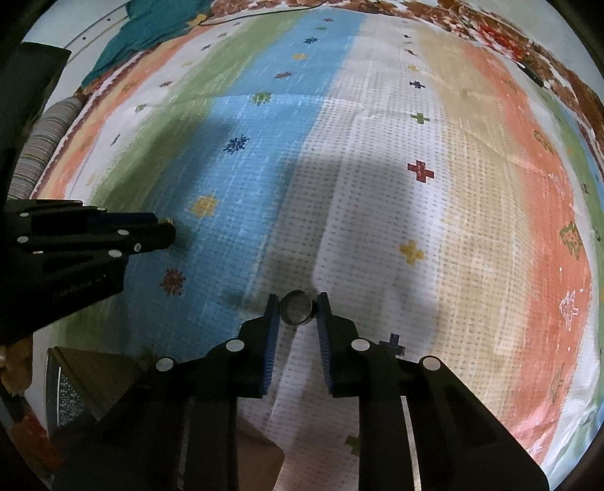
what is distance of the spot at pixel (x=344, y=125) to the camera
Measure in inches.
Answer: Maybe 6.3 inches.
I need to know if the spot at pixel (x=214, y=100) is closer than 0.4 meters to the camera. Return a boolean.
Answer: True
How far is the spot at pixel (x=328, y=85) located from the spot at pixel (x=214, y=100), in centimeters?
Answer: Around 11.8 centimeters.
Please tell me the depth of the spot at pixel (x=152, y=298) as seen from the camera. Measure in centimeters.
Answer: Its depth is about 13.5 centimeters.
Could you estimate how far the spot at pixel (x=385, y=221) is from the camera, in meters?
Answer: Looks like 0.132 meters.
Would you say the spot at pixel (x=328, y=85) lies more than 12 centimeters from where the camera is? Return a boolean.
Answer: True
